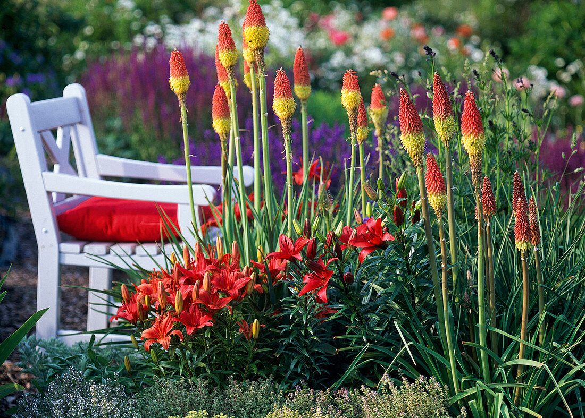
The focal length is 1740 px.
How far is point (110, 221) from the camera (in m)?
5.05
